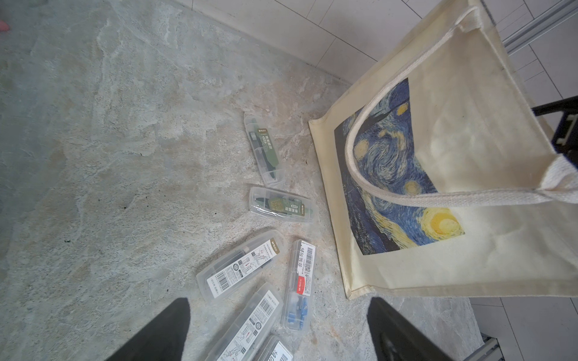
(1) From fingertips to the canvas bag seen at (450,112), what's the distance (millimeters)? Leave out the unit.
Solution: 240
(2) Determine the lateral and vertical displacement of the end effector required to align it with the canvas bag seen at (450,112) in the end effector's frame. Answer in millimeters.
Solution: right: 173, up: 61
